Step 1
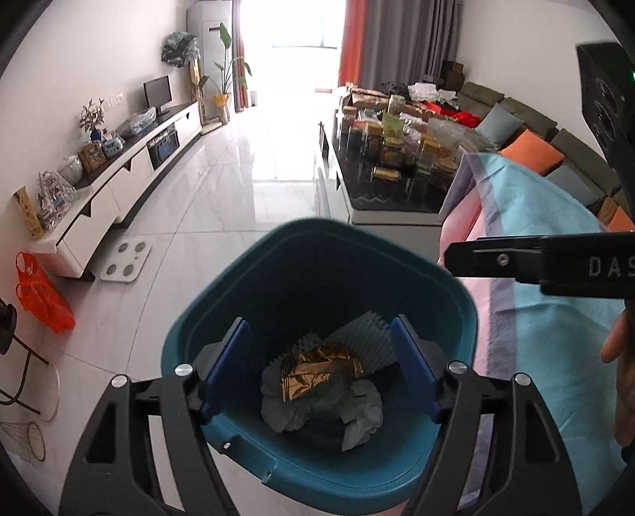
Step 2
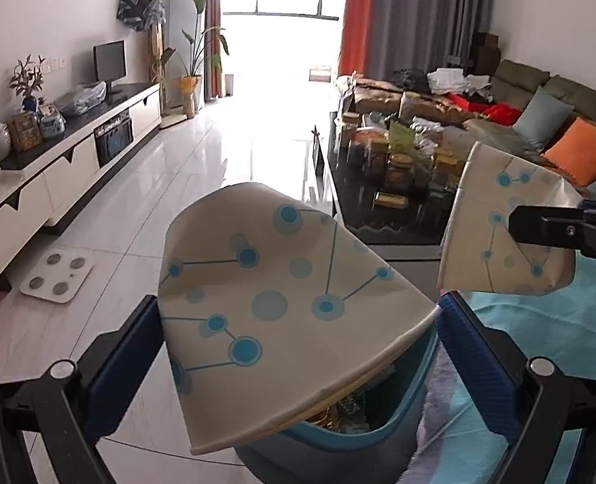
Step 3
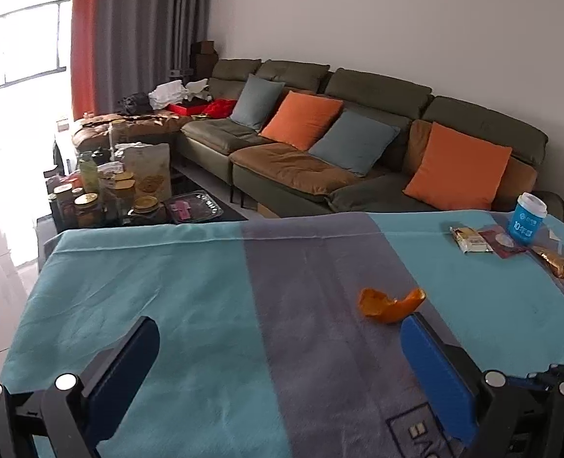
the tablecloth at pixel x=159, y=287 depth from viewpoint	24 centimetres.
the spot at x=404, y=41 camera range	153 centimetres.
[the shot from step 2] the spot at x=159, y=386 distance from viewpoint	89 centimetres.
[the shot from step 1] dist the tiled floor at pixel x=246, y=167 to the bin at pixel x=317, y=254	173 centimetres.
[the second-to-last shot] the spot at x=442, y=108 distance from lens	223 centimetres.
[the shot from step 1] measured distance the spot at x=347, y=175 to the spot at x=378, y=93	208 centimetres.
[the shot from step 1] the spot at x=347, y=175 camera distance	85 centimetres.
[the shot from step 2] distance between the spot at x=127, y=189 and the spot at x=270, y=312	200 centimetres.
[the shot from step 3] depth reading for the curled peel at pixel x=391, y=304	24 centimetres.
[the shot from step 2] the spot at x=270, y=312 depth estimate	11 centimetres.
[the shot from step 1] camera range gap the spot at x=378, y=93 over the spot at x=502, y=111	77 centimetres.
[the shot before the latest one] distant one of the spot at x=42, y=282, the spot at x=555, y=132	The spot at x=555, y=132.
